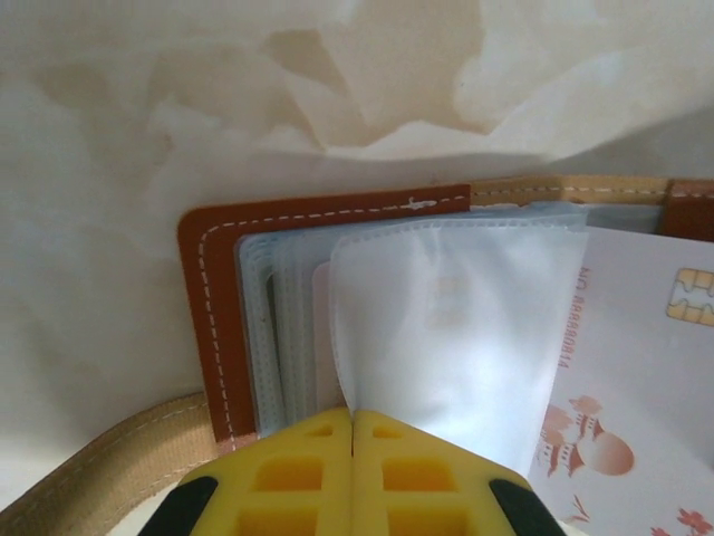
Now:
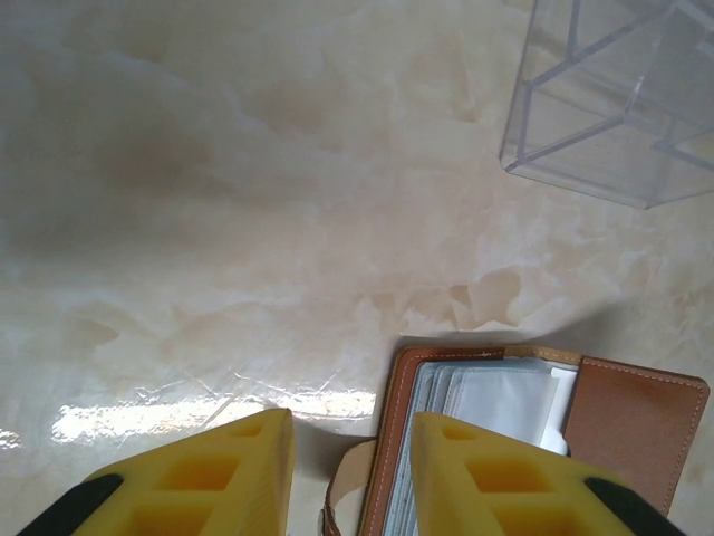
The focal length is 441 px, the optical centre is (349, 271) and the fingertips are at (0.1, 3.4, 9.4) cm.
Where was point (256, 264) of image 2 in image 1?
out of view
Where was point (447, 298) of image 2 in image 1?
[267, 69]
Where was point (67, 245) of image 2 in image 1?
out of view
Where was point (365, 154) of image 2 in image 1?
out of view
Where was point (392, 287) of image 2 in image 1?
[83, 48]
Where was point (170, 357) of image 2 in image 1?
out of view
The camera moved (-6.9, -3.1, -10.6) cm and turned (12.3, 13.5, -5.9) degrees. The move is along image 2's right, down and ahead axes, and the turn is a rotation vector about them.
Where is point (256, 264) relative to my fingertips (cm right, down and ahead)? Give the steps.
Match in image 1: out of view, so can't triangulate
Depth ≈ 14.2 cm
Right of the camera = (x - centre x) * depth / focal length = (256 - 349) * 14.2 / 441 = -3.0 cm
Down from the camera = (y - centre y) * depth / focal length = (264 - 271) * 14.2 / 441 = -0.2 cm
Offset = (right, down, depth) - fingertips = (-3.0, -0.2, 14.2) - (0.1, 3.4, 9.4) = (-3.1, -3.6, 4.8) cm
Is that point where the fingertips would close? no
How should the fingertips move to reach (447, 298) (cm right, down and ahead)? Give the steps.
Match in image 1: (267, 69)
Lens distortion: small
With the camera's turn undone = (267, 69) rotated by (-12.3, -13.5, 5.9) degrees = (180, 153)
Parallax in x = 180 - 447 = -267 px
Pixels from centre = 180 - 349 = -169 px
Depth = (focal length * move right - pixels from centre * move ahead) / parallax = (441 * (-6.9) - (-169) * (-10.6)) / (-267) = (-3042.9 - 1791.4) / (-267) = -4834.3 / (-267) = 18.1 cm
Right of the camera = (x - centre x) * depth / focal length = (447 - 349) * 18.1 / 441 = 4.0 cm
Down from the camera = (y - centre y) * depth / focal length = (298 - 271) * 18.1 / 441 = 1.1 cm
Offset = (right, down, depth) - fingertips = (4.0, 1.1, 18.1) - (0.1, 3.4, 9.4) = (3.9, -2.3, 8.7) cm
Is that point where the fingertips would close? no
